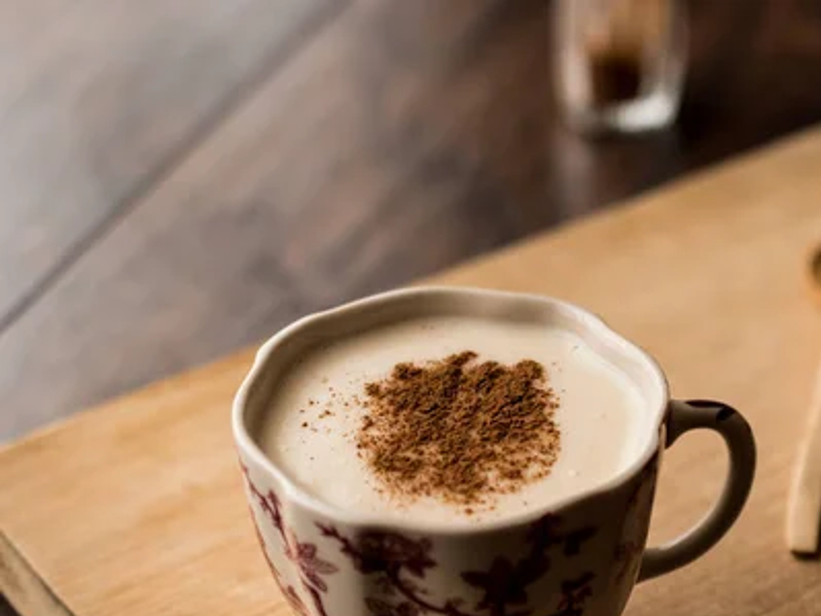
The picture puts the cup rim at a depth of fifty-four centimetres.
The length of the hot milky drink is about eight centimetres.
Seen from the camera, the white cup with floral pattern at x=484, y=571 lies at a depth of forty-eight centimetres.
The white cup with floral pattern at x=484, y=571 lies at a distance from the cup rim at x=466, y=299 of about eight centimetres.
In the real world, the longest dimension of the cup rim is about nine centimetres.
The scene depth at the hot milky drink is fifty-one centimetres.
